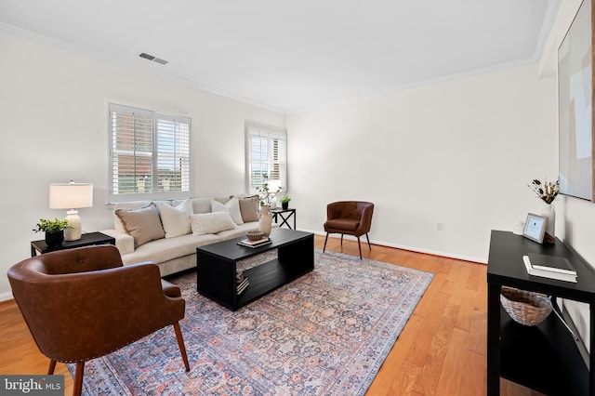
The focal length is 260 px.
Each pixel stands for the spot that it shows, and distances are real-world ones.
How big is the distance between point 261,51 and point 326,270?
2840 millimetres

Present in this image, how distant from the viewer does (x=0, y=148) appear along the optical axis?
2557 mm

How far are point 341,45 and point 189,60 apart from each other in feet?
6.33

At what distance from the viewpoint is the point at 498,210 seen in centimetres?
357

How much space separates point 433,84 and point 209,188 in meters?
3.92

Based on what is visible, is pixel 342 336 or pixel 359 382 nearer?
pixel 359 382

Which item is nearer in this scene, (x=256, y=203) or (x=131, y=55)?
(x=131, y=55)

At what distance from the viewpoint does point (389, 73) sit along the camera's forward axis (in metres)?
3.77

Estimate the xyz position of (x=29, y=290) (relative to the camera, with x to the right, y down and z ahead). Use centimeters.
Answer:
(-123, 43, 120)

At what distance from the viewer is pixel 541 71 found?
3037 millimetres

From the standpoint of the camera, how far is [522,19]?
249 cm

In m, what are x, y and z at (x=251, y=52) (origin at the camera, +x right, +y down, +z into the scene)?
(-0.55, -1.75, 3.14)

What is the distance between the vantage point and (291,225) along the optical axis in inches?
228

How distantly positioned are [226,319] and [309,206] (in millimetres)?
3586

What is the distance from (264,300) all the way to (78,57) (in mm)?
3459

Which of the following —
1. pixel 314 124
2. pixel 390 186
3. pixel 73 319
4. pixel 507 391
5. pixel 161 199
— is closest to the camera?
pixel 73 319

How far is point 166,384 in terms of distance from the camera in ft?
5.14

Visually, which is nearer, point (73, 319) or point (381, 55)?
point (73, 319)

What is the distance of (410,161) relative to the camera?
427cm

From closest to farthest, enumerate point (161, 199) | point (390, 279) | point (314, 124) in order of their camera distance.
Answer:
point (390, 279) < point (161, 199) < point (314, 124)

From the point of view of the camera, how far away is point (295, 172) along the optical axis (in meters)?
5.82

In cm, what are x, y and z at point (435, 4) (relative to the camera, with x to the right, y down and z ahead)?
(121, -170, 228)

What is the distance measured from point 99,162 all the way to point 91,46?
4.30 ft
